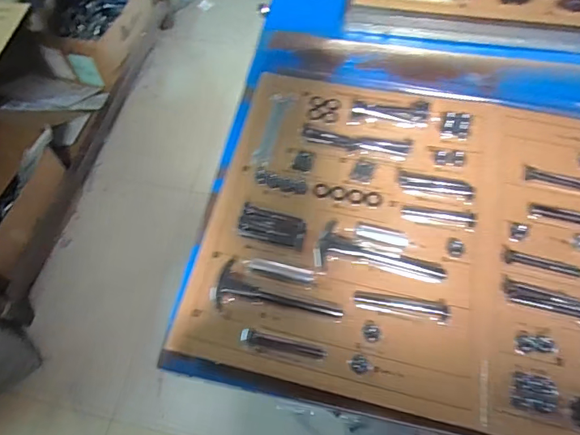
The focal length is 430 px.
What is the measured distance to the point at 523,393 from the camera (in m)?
0.41

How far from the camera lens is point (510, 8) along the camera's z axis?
2.222 feet

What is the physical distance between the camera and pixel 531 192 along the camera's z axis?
20.31 inches

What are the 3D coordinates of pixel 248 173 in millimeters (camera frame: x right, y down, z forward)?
(-52, -56, 537)

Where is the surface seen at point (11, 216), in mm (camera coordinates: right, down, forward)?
(-949, -5, 1405)

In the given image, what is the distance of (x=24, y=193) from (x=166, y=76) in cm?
95.5

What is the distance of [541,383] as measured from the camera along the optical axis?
417 mm

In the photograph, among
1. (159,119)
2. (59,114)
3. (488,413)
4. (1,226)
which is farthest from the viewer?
(159,119)

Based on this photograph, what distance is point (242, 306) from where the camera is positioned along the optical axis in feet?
1.49

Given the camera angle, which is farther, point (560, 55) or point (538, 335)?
point (560, 55)

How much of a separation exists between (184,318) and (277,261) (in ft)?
0.38

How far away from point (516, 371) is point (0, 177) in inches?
62.22

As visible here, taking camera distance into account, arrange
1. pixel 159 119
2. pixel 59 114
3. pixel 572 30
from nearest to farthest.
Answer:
pixel 572 30
pixel 59 114
pixel 159 119

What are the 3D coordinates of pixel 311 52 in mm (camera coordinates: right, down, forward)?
(33, -255, 672)

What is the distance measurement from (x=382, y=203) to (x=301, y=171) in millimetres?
105

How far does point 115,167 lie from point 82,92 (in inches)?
25.43

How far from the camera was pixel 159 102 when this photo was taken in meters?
2.03

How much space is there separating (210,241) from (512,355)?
330 millimetres

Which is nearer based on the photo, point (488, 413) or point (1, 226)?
point (488, 413)

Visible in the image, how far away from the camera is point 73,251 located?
1.58m

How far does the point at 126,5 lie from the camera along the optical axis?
6.702 ft

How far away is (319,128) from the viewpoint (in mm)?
574

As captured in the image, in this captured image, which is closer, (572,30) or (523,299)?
(523,299)
